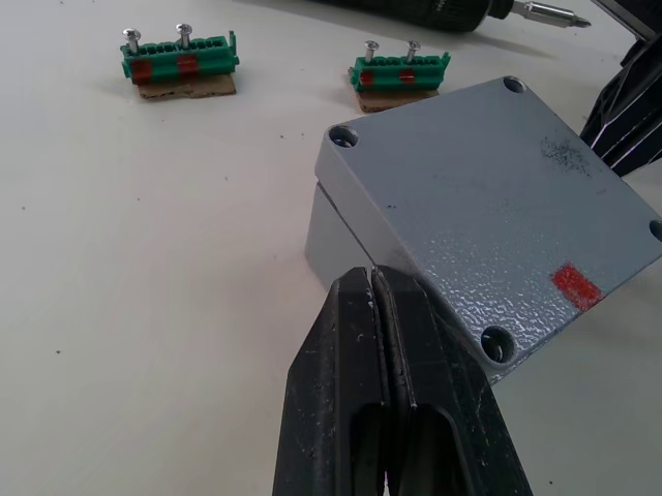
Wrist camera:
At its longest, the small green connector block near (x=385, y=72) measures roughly 1.9 in.
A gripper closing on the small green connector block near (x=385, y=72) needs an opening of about 0.6 in.
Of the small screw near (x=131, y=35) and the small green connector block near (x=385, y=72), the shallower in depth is the small screw.
